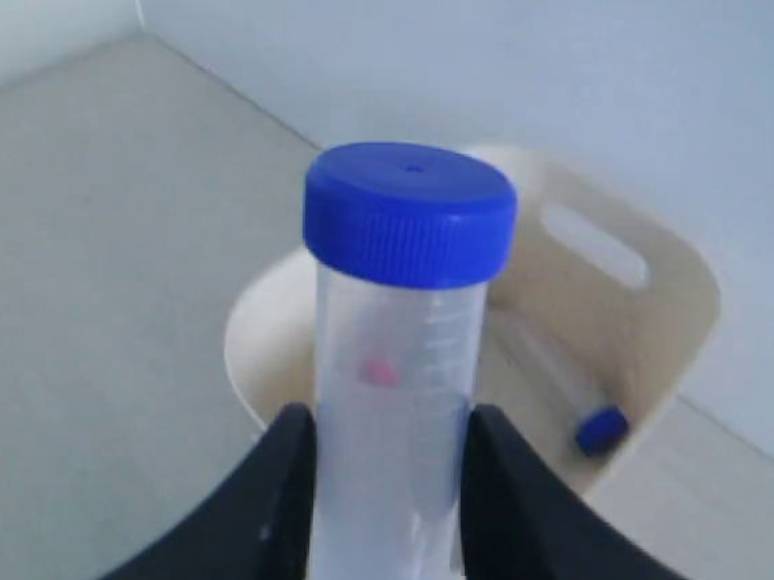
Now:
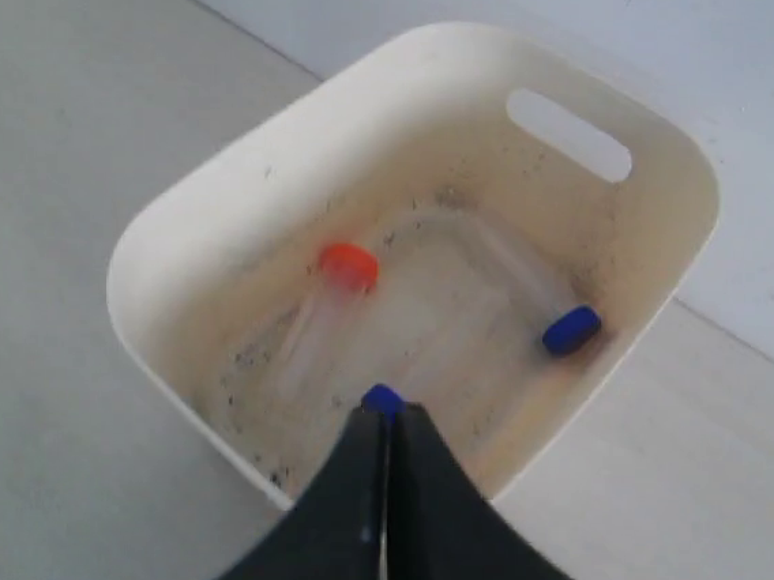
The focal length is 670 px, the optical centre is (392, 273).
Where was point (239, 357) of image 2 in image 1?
hidden
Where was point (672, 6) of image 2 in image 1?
[678, 146]
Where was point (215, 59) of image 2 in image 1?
[292, 178]
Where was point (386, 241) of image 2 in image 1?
hidden
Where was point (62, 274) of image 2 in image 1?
[151, 348]
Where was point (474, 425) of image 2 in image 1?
hidden
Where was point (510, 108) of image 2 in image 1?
[544, 223]
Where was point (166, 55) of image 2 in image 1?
[251, 174]
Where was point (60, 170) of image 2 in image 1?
[156, 263]
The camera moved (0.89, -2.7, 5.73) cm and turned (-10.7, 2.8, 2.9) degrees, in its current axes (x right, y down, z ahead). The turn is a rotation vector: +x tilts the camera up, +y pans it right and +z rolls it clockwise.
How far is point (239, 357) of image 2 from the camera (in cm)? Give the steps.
In image 1: hidden, so can't triangulate
Depth by eye ~ 38.1 cm
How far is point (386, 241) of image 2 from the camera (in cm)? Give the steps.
In image 1: hidden, so can't triangulate
Depth by eye ~ 43.0 cm
